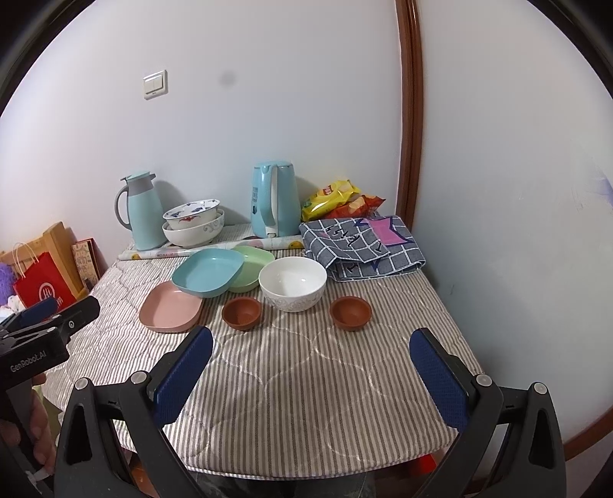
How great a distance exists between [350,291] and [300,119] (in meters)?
0.509

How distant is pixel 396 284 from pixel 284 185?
0.362 metres

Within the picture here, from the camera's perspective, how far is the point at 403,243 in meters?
0.533

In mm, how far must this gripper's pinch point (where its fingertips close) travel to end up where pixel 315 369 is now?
230

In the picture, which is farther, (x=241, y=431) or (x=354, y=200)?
(x=354, y=200)

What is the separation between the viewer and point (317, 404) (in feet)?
0.904

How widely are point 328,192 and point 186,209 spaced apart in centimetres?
45.3

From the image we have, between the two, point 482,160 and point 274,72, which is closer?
point 482,160

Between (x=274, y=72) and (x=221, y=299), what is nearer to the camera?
(x=221, y=299)

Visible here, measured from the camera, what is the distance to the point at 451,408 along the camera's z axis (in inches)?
2.48

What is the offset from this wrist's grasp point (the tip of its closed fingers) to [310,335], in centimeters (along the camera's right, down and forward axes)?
(-0.4, 8.6, 24.9)

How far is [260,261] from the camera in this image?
0.550 m

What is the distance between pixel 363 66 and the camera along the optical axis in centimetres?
52.1

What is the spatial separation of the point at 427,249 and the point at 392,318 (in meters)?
0.378

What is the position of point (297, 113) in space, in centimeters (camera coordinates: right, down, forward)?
(-4.2, -43.2, 59.5)

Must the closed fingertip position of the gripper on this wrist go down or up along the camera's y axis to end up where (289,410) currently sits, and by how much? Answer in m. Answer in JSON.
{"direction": "down", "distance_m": 0.163}

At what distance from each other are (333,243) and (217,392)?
38.9cm

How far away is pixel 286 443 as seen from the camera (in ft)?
0.746

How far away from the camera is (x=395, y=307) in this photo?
427 millimetres

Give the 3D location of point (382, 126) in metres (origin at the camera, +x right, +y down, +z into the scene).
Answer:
(0.224, -0.426, 0.634)

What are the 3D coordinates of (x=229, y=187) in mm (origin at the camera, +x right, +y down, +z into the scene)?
(-261, -234, 690)

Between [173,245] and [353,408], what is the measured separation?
2.153 ft

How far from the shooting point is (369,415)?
259mm

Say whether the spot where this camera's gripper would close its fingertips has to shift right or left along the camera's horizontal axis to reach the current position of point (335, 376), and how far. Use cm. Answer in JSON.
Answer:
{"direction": "right", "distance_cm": 3.3}

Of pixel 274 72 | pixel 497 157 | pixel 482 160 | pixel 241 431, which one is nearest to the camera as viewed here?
pixel 241 431

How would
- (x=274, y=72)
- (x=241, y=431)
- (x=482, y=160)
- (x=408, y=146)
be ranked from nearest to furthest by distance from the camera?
(x=241, y=431)
(x=482, y=160)
(x=274, y=72)
(x=408, y=146)

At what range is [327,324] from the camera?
0.398 meters
